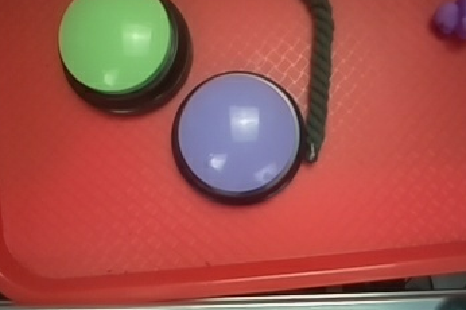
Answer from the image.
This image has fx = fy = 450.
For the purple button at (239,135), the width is 7.9 cm.
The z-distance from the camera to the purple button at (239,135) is 27.2 cm.
